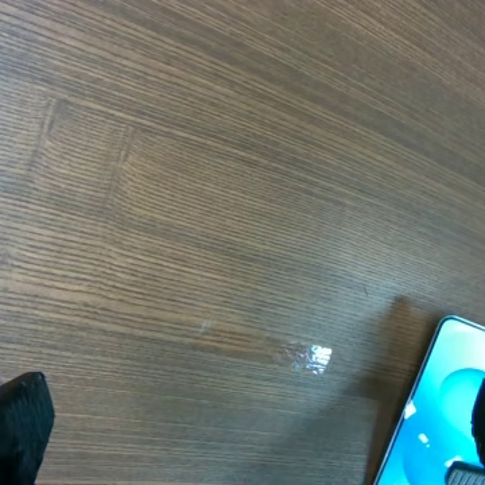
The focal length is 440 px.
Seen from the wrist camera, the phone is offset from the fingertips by 5.6 inches right.
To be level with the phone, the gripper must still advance 6.7 inches.
